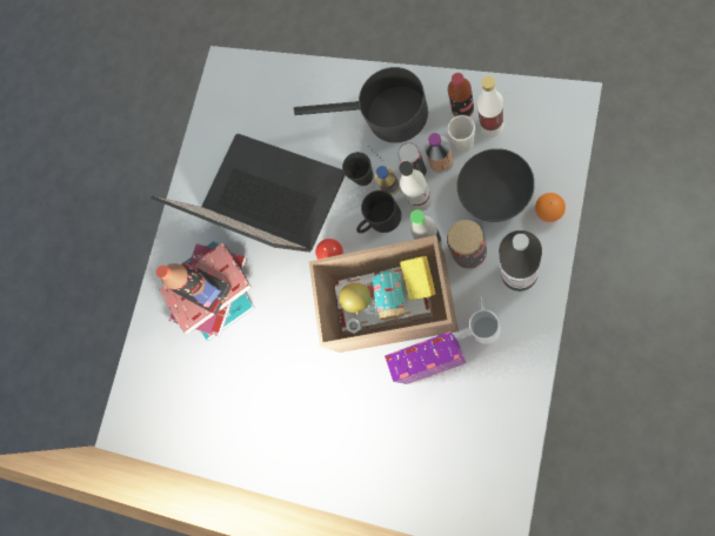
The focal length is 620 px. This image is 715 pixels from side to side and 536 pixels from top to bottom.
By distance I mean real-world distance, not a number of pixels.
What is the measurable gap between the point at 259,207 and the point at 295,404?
0.530 m

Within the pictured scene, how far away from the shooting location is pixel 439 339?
1309 millimetres

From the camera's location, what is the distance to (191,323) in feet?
5.264

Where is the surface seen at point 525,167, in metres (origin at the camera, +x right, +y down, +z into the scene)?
(0.406, -0.244, 1.478)

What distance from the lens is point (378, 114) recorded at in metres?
1.655

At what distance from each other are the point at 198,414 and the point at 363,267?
570 millimetres

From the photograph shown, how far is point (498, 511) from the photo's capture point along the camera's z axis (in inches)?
54.32

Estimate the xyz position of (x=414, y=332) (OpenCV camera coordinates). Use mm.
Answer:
(128, 143, 1376)

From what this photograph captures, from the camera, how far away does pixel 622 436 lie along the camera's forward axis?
212.2 centimetres

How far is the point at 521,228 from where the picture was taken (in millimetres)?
1501

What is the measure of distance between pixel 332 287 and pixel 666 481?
139.5 cm

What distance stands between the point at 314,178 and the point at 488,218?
476 mm

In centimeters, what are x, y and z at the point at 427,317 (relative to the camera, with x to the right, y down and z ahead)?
(17.2, 12.2, 150.5)

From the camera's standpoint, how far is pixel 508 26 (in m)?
2.553

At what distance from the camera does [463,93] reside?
148.2cm

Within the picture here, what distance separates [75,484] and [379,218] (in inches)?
35.27

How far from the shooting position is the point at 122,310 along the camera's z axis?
2707 millimetres

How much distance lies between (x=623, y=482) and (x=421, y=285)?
1.251m
